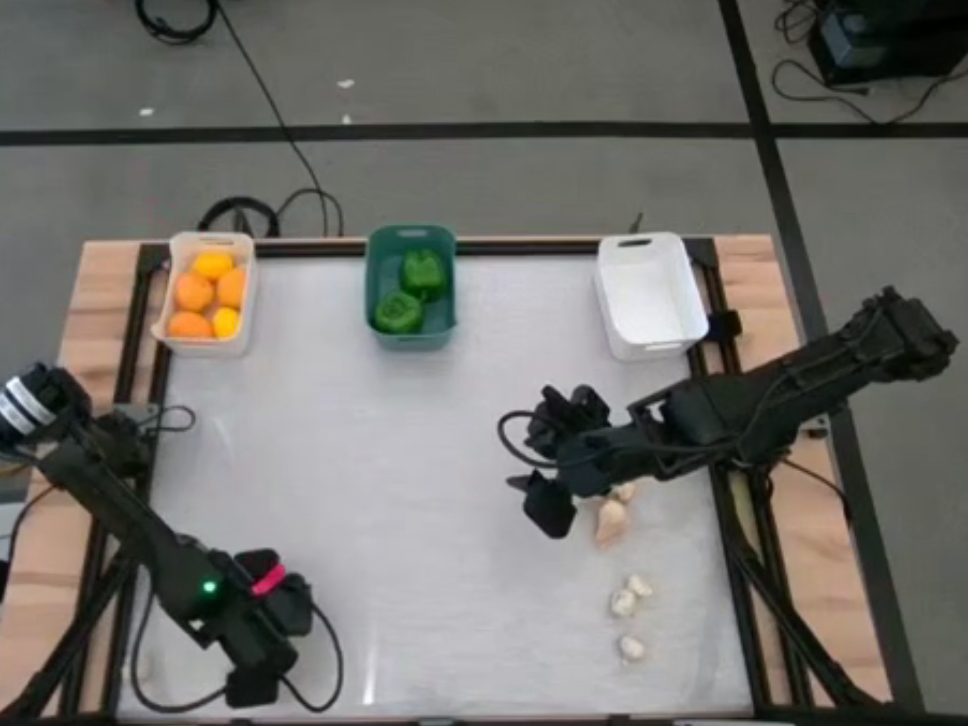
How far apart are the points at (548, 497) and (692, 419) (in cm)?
17.5
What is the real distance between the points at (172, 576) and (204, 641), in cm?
8.7
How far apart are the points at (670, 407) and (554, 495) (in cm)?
16.1
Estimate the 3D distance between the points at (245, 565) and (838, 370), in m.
0.718
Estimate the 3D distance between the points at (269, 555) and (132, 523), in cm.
26.0
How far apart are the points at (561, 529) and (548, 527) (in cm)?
1.4
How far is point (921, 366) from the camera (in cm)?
66.4
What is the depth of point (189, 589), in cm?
69.5
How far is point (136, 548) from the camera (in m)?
0.673
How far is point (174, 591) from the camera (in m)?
0.690
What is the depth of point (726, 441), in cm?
64.9
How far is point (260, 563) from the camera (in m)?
0.888
